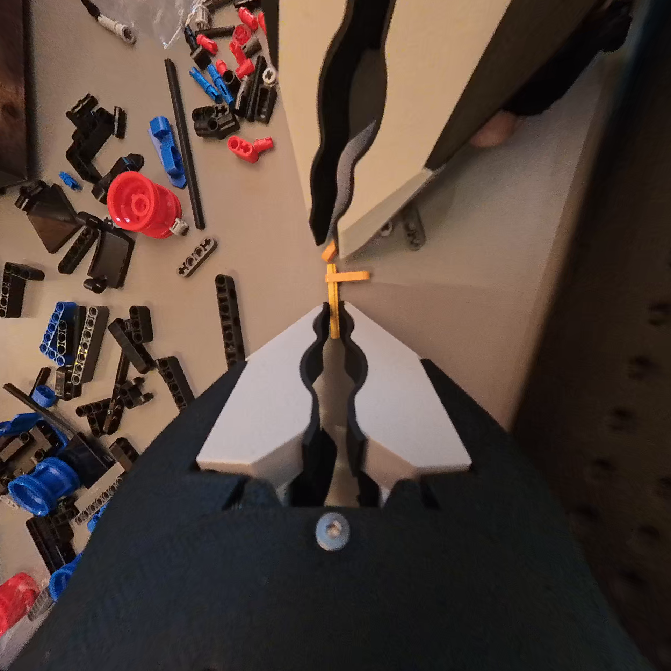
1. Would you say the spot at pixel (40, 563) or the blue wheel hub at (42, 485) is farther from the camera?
Farther: the spot at pixel (40, 563)
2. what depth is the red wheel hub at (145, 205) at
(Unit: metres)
Somewhere near 0.162m.
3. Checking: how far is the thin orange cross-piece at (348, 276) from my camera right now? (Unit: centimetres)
Roughly 14.3cm from the viewpoint.
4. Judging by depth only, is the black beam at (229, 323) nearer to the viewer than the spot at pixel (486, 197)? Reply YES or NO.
NO
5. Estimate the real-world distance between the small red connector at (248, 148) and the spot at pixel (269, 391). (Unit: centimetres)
~13.9cm
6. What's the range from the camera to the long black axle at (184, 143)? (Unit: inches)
I'd estimate 6.3in.
